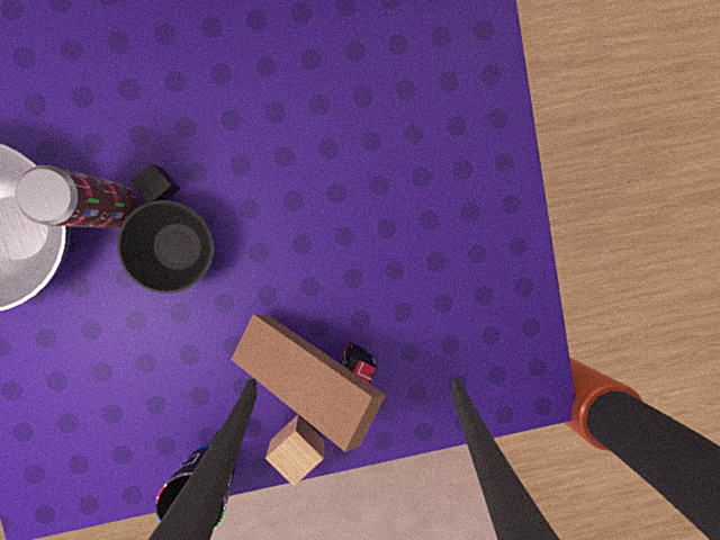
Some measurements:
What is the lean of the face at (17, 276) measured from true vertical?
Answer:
51 degrees.
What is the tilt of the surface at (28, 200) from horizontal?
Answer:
0 degrees.
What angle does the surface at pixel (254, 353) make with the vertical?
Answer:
55 degrees.
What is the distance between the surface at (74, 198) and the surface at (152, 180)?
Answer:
4.2 in.
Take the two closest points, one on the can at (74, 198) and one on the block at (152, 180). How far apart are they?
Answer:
0.4 in.
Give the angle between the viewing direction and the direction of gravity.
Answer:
6 degrees.
